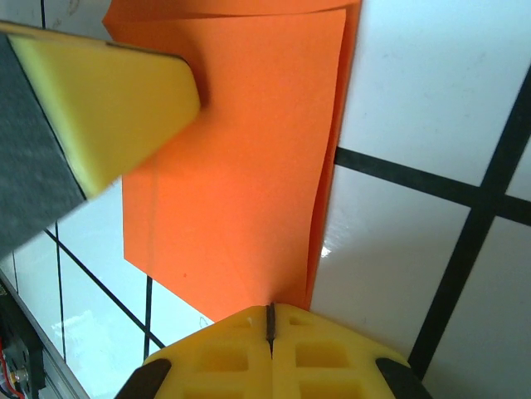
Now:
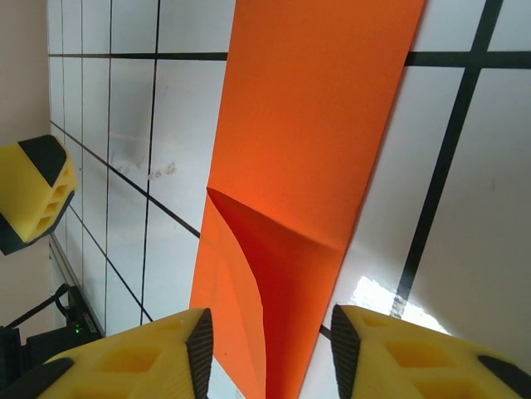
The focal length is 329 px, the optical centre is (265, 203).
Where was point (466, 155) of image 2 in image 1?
out of view
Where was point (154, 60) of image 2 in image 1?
out of view
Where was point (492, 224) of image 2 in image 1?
out of view
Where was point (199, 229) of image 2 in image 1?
hidden
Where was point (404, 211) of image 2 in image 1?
out of view
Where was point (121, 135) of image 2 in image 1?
out of view
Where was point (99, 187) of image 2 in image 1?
out of view
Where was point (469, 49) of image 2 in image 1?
out of view
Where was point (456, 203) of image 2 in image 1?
out of view
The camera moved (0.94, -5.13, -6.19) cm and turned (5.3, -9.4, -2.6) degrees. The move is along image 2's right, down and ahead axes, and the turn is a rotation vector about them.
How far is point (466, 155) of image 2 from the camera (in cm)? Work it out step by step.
In image 1: out of view, so can't triangulate
Depth ≈ 8.7 cm
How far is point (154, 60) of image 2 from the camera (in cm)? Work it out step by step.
In image 1: out of view, so can't triangulate
Depth ≈ 22.5 cm
